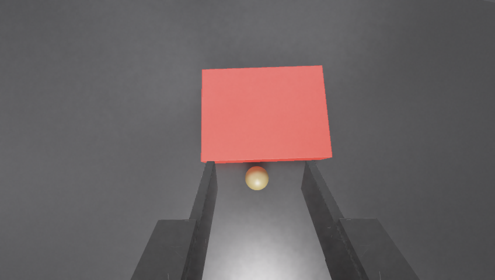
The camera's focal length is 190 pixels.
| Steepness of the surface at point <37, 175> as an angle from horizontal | 0 deg |
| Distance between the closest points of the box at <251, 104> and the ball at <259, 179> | 9mm |
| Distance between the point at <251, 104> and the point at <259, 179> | 121mm |
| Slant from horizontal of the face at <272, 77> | 0 deg |
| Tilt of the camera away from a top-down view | 10 deg |
